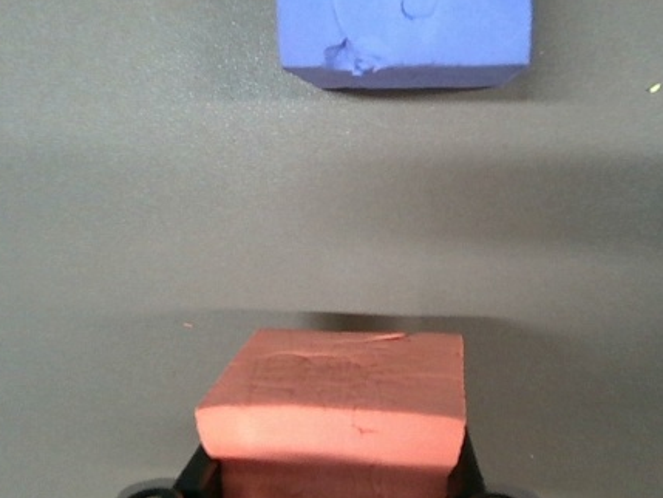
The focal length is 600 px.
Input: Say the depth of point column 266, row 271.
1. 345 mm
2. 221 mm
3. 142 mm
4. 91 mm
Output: 2.
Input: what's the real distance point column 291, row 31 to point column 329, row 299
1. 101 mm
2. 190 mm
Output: 1.
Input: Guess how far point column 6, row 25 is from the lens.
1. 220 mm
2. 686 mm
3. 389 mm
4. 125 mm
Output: 1.
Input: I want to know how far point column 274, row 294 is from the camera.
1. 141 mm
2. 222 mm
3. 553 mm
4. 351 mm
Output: 2.
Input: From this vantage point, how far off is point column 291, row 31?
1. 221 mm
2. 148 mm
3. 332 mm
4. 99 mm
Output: 2.
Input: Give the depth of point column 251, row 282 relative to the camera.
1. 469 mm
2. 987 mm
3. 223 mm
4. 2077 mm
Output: 3.
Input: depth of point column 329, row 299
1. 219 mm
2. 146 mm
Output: 1.
